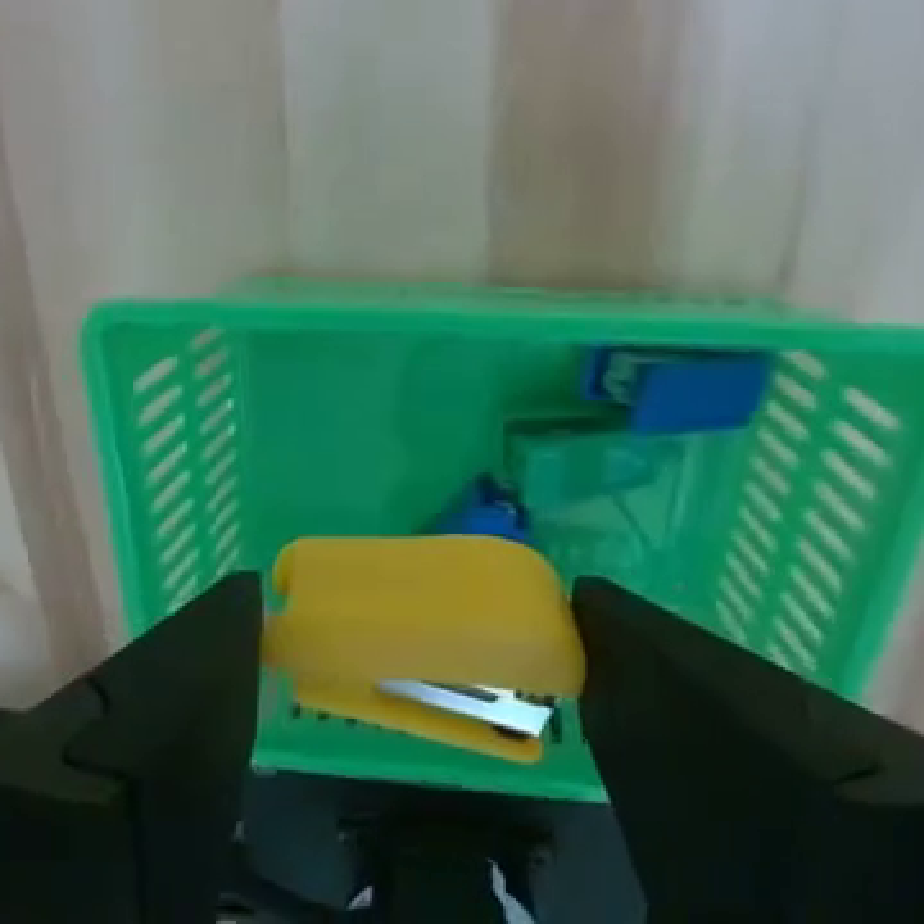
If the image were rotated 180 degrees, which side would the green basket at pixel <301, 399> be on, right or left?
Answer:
right
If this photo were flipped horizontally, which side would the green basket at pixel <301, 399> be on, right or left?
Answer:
right
